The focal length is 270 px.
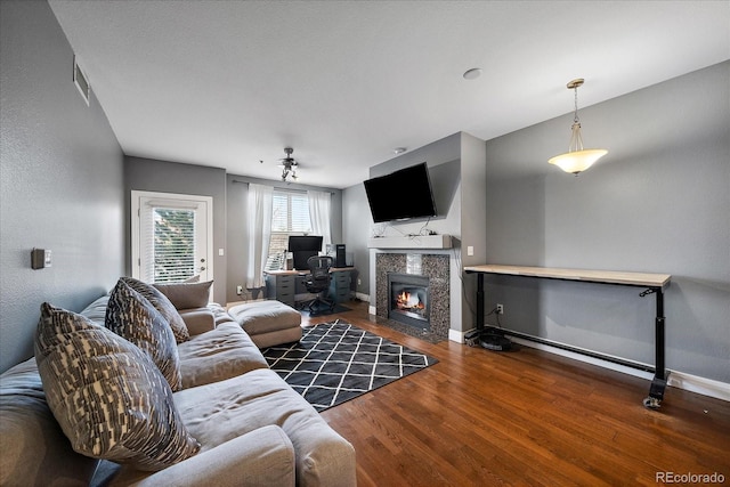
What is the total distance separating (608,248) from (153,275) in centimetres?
591

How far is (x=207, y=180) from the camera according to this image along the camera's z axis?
15.3ft

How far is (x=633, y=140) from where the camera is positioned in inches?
100

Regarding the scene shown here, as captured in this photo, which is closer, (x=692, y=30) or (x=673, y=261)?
(x=692, y=30)

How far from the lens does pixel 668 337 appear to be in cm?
233

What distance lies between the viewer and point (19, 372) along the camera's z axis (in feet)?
3.24

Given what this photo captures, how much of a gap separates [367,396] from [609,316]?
243 centimetres

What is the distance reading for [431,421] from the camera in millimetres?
1897

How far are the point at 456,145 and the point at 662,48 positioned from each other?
1.76 metres

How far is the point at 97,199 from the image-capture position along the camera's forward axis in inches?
98.5

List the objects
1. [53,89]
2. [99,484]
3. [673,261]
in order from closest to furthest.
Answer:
[99,484]
[53,89]
[673,261]

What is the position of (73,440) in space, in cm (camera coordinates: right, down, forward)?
(-75, 51, 70)

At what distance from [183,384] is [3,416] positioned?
3.28 ft

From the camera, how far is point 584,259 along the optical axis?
2820mm

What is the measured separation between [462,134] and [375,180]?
137cm

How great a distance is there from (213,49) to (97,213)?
187 centimetres

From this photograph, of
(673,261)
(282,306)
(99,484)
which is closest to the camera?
(99,484)

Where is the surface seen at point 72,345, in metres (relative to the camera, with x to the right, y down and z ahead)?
(-0.82, 0.29, 0.77)

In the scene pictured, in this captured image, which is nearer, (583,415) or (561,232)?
(583,415)

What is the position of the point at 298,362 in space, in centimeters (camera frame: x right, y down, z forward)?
(-69, 122, 282)

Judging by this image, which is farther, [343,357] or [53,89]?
[343,357]

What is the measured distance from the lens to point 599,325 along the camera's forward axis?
270 centimetres

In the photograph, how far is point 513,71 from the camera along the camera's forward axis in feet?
7.13
